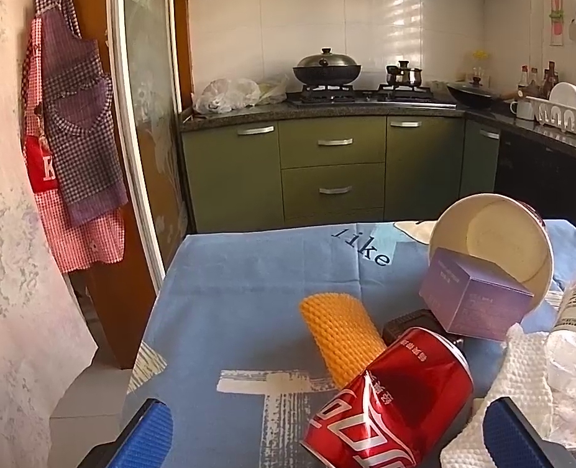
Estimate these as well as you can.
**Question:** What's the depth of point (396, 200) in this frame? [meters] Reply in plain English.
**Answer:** It's about 1.72 m away.

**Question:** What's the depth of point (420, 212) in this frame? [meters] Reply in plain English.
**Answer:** It's about 1.76 m away.

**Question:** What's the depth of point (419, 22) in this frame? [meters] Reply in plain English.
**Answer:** It's about 1.87 m away.

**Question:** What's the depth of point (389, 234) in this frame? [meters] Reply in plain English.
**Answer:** It's about 0.51 m away.

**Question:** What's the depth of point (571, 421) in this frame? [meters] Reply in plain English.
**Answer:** It's about 0.17 m away.

